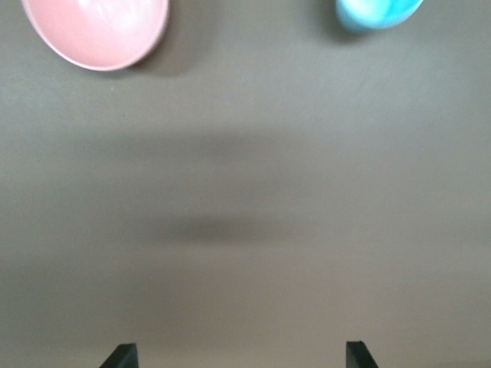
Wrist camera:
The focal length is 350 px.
Input: If the gripper were to line up with the pink plate located at (102, 34), would it shift left or right? Tell me briefly.
Output: Left, that's it.
Input: The light blue plate located at (358, 14) is to the right of the end effector, true? Return a boolean.
Output: True
Input: Does the robot need to move its hand up or down, as its camera sees things, to point at the pink plate located at (102, 34)? Tell me briefly.
Output: Up, as the camera sees it.
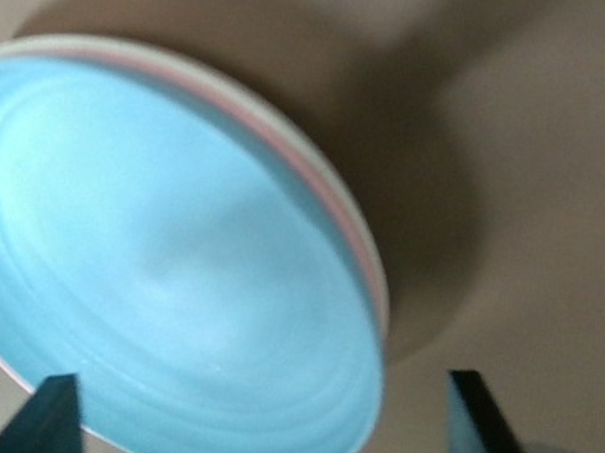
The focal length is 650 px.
Input: If the gripper were to line up with the light blue plate located at (116, 237), would it shift left or right? Tell me briefly.
Output: Left, that's it.
Input: Does the robot need to move its hand up or down, as its camera sees things, to point at the light blue plate located at (116, 237)? Tell me briefly.
Output: Up, as the camera sees it.
